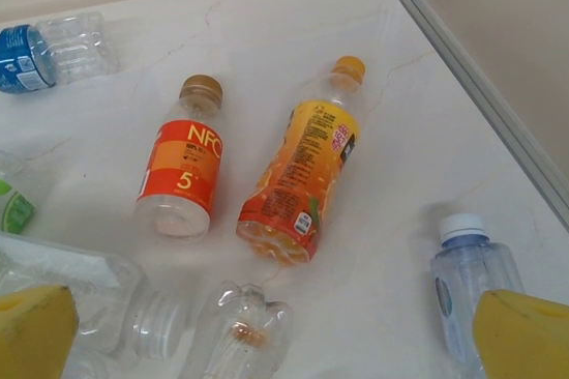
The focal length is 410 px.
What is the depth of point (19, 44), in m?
0.392
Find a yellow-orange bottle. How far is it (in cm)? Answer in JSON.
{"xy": [280, 221], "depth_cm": 28.3}
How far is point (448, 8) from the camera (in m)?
0.541
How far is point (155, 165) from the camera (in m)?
0.314
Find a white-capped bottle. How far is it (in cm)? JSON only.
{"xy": [20, 59], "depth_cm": 39.3}
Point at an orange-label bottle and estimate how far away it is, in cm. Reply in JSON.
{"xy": [185, 157], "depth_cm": 31.6}
